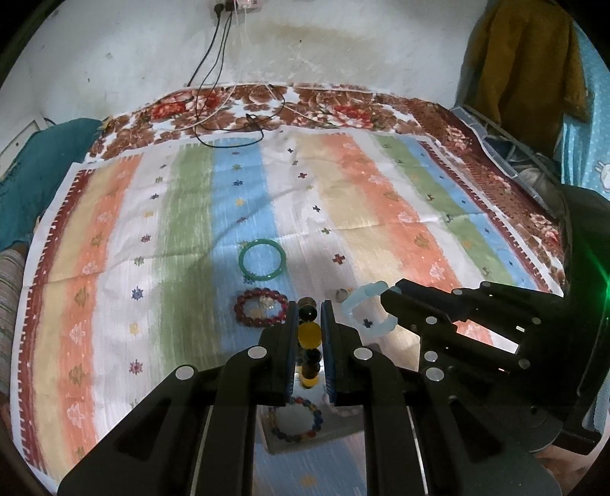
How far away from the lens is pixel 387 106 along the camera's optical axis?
819 mm

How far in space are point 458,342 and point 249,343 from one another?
0.25m

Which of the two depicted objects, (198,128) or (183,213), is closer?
(183,213)

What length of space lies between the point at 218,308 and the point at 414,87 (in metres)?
1.24

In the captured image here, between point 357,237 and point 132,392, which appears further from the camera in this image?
point 357,237

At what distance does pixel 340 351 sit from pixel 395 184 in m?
0.56

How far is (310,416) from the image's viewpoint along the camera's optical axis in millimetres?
228

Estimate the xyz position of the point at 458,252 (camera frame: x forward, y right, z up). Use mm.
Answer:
(435, 322, -1)

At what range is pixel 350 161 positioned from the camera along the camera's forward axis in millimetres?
580

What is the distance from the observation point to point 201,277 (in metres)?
0.33

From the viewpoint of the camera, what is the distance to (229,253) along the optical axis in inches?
14.15

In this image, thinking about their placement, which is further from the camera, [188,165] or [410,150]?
[410,150]

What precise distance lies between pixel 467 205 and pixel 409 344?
492 millimetres

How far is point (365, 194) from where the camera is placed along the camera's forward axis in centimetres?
49.5

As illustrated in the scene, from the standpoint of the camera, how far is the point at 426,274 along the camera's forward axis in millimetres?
388

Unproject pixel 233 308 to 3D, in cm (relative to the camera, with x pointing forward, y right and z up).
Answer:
(30.7, -10.6, -7.9)

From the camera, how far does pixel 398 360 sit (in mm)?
281

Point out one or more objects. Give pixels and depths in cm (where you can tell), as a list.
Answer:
- floral bedsheet (313,103): 73.6 cm
- pale blue bead bracelet (366,309)
- stained white wall (343,50)
- mustard garment (530,57)
- shallow tray (275,439): 20.4 cm
